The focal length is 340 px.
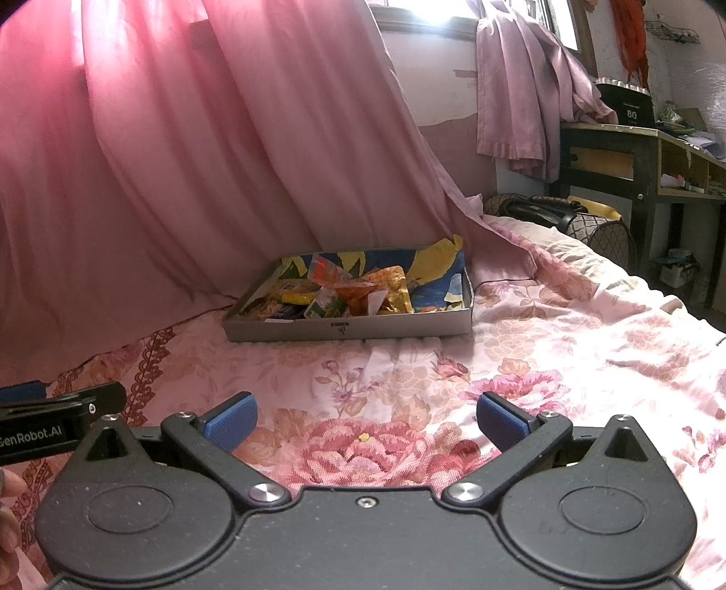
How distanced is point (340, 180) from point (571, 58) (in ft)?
2.351

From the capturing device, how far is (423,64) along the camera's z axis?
65.5cm

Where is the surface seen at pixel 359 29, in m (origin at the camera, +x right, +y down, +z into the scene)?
(-0.013, -0.493, 0.436)

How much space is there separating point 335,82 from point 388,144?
0.534 feet

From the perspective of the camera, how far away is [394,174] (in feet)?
1.929

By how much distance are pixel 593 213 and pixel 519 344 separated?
1.470 ft

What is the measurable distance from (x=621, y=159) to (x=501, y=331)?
63.4 centimetres

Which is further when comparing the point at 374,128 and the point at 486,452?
the point at 374,128

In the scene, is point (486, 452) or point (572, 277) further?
point (572, 277)

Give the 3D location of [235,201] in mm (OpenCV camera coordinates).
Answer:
(-254, -215, 596)

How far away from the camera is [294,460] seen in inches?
11.38

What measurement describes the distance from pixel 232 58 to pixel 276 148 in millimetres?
205

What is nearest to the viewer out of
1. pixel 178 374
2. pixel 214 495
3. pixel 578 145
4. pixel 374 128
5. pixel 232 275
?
pixel 214 495

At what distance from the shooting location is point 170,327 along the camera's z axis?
1.713 feet

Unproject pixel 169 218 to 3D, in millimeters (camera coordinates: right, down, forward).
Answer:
(-360, -171, 524)

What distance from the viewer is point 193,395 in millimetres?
377

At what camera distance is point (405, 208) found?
2.020 feet

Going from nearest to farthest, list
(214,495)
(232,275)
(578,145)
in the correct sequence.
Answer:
(214,495) → (232,275) → (578,145)

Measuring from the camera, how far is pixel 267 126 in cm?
51.1

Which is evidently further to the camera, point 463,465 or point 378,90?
point 378,90

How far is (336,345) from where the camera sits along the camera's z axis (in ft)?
1.454

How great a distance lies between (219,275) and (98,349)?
0.281m

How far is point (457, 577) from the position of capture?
0.114 feet
